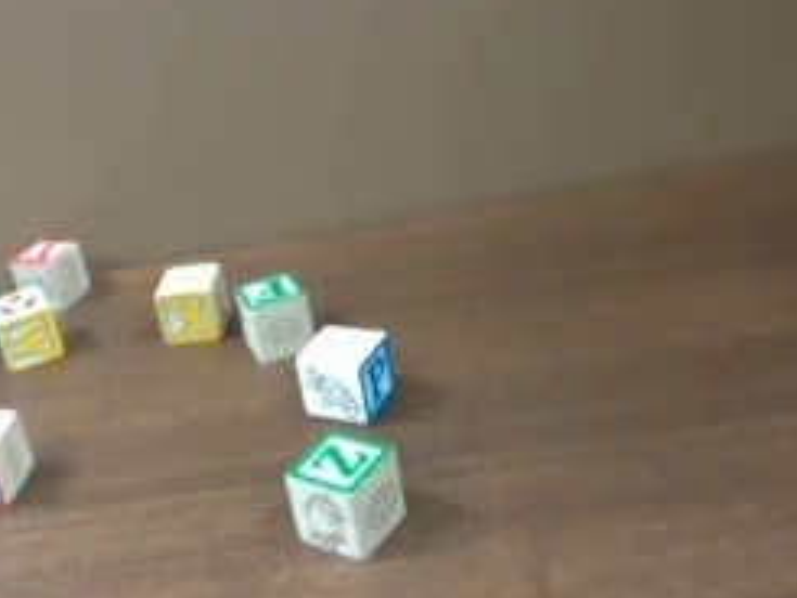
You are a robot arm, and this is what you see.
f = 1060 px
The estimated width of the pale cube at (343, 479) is 1.6 inches.
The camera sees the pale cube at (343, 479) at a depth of 14.7 inches.
